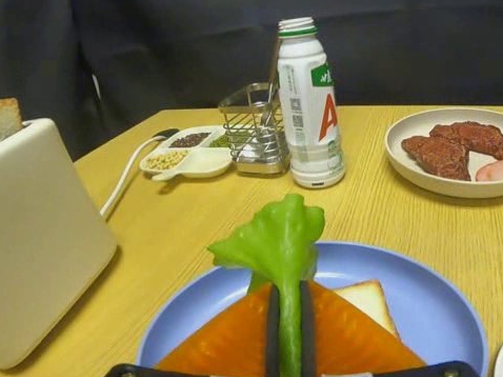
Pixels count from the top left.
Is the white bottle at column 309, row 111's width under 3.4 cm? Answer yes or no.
No
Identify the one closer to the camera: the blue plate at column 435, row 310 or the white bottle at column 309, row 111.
blue plate
